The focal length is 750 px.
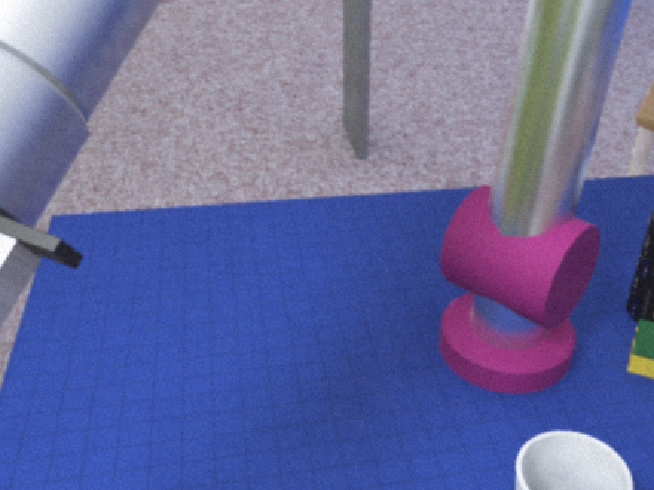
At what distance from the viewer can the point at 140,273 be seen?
3.016 ft

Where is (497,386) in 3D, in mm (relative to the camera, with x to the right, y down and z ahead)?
(170, 142, 729)

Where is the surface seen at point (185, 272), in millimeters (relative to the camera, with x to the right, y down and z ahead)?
(-169, 34, 921)

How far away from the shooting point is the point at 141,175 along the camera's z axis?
2717 millimetres

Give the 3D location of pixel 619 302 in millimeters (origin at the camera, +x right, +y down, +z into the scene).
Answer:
(348, 68, 860)

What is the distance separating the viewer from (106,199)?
8.447 ft

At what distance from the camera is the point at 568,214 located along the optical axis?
66.8 cm

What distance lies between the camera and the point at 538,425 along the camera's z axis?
0.698 meters

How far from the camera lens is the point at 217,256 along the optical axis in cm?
95.0

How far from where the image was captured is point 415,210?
3.427ft

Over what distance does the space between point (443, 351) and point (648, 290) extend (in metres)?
0.240

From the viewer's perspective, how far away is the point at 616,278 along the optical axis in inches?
35.47

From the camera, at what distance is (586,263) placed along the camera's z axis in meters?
0.704
